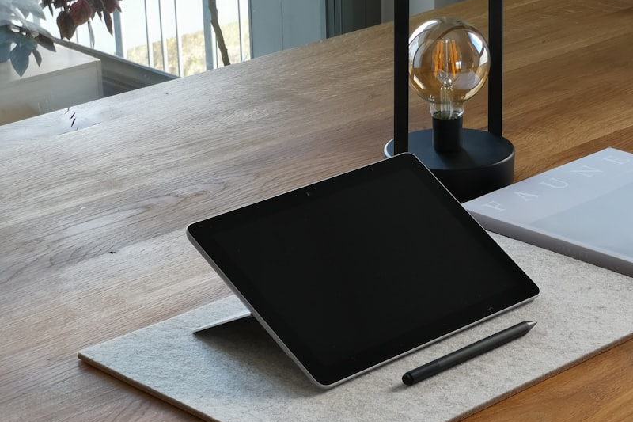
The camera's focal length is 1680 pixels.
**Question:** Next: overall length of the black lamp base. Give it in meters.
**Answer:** about 0.13 m

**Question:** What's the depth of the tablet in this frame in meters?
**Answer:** about 1.42 m

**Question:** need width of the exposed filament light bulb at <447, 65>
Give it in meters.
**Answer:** about 0.08 m

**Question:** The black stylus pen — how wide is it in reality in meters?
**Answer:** about 0.01 m

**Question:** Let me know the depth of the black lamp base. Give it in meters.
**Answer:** about 1.68 m

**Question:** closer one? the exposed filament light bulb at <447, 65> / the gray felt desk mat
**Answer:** the gray felt desk mat

